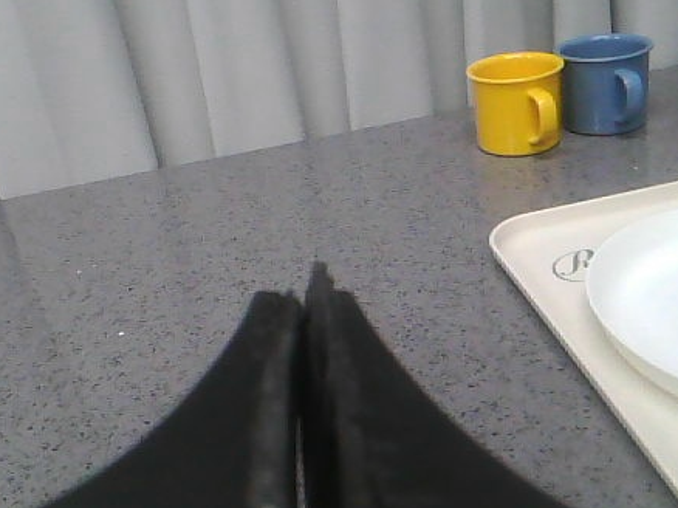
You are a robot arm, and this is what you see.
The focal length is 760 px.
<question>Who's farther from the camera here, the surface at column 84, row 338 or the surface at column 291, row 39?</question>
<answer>The surface at column 291, row 39.</answer>
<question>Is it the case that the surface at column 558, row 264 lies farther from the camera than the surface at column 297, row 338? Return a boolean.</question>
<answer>True</answer>
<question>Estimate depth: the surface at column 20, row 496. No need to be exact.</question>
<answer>37 cm.</answer>
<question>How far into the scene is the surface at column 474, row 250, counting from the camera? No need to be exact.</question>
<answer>51 cm.</answer>
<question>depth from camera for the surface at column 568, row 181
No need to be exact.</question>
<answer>58 cm.</answer>
